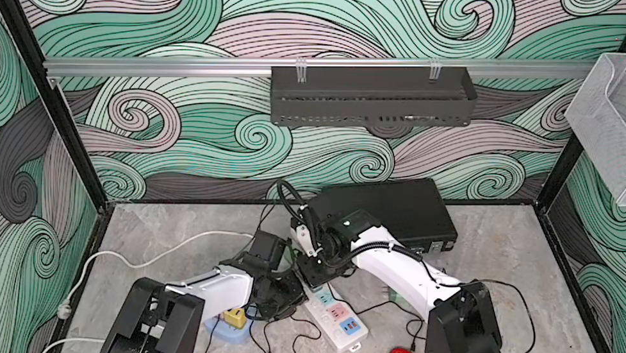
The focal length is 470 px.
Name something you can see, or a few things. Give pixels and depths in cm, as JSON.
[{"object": "white power cord", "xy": [63, 310], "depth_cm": 106.0}]
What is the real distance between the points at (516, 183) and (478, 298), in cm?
75.3
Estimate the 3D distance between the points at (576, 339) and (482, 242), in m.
0.295
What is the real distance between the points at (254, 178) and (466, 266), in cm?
57.3
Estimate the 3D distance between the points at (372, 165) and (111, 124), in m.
0.648
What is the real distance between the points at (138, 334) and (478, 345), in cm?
45.1
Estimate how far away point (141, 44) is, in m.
0.961
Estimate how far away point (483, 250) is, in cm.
113.8
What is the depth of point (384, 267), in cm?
69.9
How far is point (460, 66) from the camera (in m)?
0.956
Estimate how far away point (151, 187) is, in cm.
125.1
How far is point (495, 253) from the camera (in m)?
1.133
